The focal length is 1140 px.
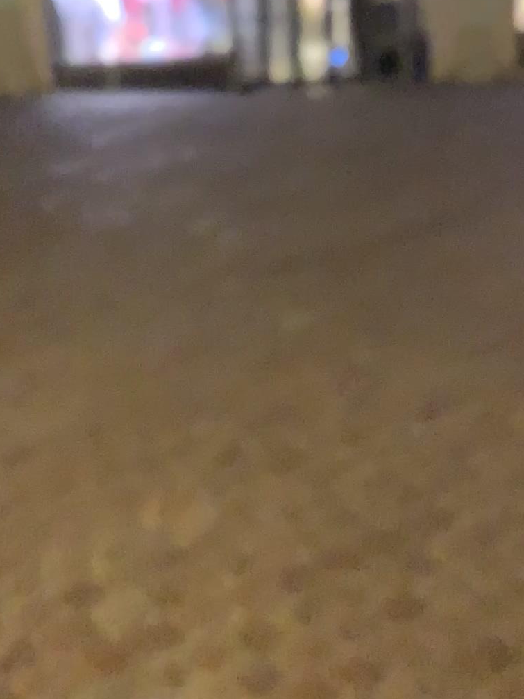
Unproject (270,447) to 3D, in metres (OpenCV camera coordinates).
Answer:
(0.02, 0.24, 2.88)

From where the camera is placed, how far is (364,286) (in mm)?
3937

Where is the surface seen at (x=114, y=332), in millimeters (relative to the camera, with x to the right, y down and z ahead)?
(-463, -53, 3581)

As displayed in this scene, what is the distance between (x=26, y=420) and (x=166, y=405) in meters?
0.37

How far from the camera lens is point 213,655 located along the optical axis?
2.12 meters

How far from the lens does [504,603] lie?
7.42ft

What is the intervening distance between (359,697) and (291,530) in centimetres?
56

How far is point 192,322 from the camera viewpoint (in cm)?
365

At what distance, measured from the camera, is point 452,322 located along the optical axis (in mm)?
3624

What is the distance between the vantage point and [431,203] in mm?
4871

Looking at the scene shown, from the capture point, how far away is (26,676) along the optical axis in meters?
2.07

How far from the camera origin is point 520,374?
3.26 m

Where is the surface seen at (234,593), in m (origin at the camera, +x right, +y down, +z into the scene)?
(-0.06, 0.48, 2.30)

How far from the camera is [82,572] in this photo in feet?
7.80
